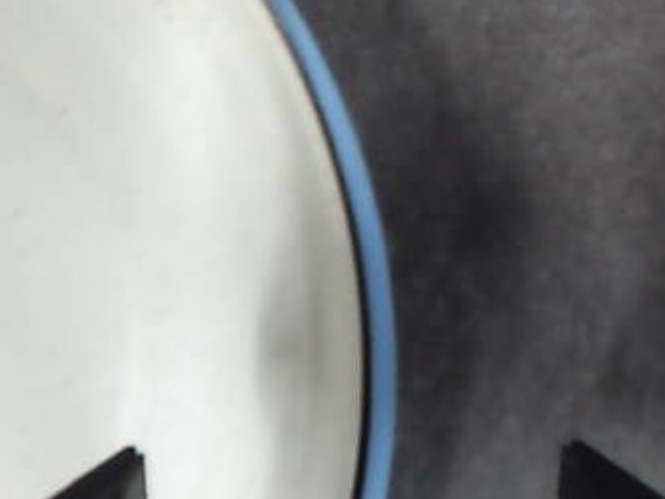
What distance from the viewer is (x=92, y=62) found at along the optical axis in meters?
0.162

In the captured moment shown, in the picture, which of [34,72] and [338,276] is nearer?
[338,276]

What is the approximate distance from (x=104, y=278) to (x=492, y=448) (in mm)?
73

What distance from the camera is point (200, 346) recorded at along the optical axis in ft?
0.507

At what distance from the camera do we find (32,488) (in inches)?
6.57

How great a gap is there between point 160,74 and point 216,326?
0.147 ft

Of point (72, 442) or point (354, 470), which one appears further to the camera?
point (72, 442)

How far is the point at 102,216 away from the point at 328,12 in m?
0.054

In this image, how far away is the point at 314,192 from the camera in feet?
0.461

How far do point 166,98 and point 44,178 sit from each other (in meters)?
0.029

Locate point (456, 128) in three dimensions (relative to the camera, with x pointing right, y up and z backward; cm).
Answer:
(2.1, 2.0, -15.2)

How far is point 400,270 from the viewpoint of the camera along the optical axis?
15.3cm

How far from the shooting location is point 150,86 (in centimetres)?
15.8

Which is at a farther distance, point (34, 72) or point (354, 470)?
point (34, 72)

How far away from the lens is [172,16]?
0.504 ft

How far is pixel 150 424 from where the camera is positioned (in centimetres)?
15.7

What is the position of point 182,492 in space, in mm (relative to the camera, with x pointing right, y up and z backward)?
(-26, -42, -154)

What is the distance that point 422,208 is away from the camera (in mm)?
153

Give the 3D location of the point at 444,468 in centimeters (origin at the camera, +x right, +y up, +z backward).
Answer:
(1.9, -3.7, -14.9)

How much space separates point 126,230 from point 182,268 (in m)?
0.013

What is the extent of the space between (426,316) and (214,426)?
0.133 feet
